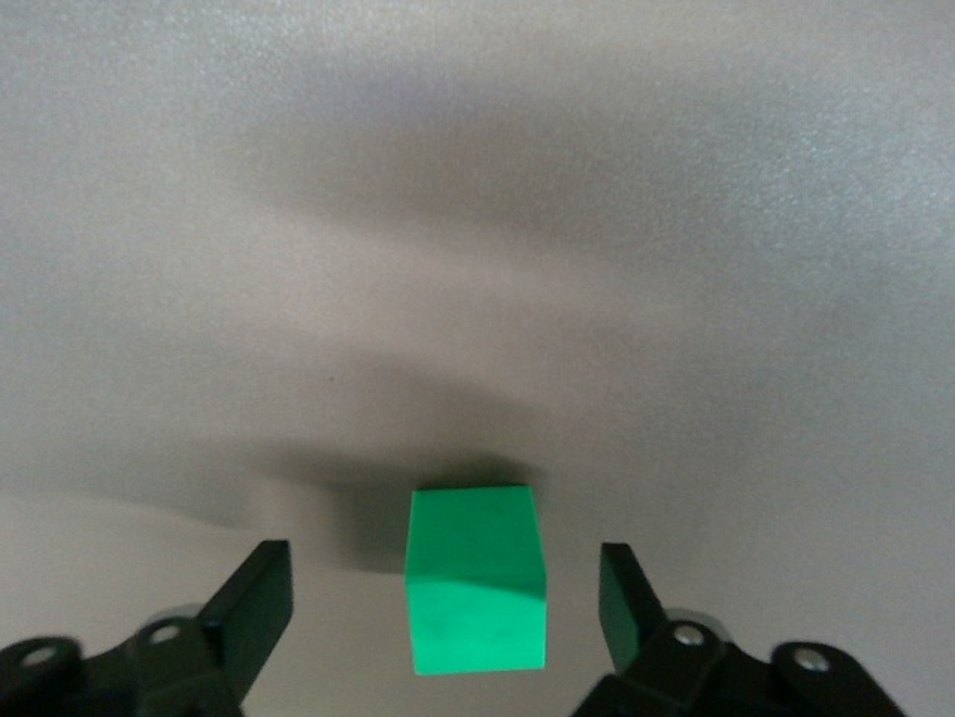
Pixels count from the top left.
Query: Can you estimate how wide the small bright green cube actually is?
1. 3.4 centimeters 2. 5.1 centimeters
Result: 1. 3.4 centimeters
